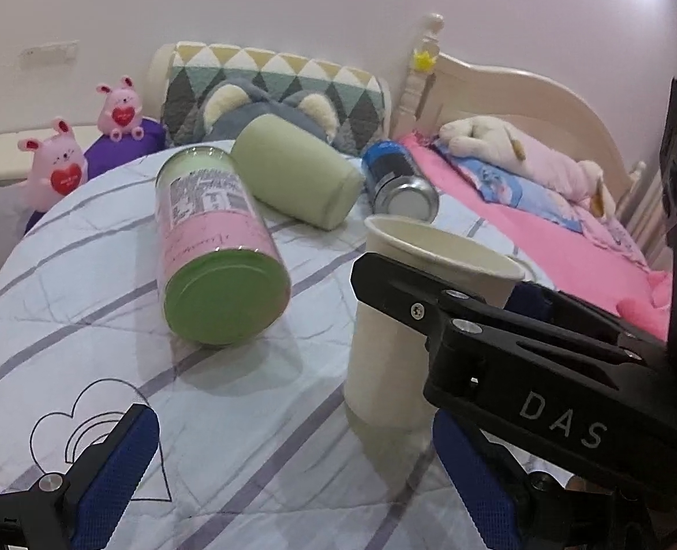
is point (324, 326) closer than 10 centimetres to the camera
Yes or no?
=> No
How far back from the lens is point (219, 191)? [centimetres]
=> 18.3 centimetres
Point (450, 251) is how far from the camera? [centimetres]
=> 16.9 centimetres
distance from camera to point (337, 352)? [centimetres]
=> 20.4 centimetres
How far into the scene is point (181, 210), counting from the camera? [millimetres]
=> 172 millimetres
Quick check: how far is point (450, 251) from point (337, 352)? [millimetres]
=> 87 millimetres
